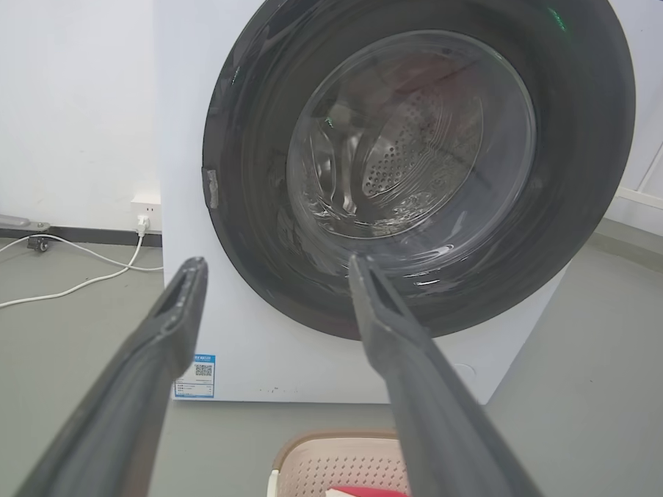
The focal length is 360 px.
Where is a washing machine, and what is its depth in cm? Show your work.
Position in the image: (395, 125)
Endpoints: (161, 197), (612, 197)
Size in the image = 612 - 161 = 451 px
Real size ≈ 55.6 cm
Distance from the camera = focal length · real size / size in the image = 360 · 55.6 / 451 = 44.4 cm
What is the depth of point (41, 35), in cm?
86.5
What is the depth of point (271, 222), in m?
0.458
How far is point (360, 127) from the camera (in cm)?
45.1
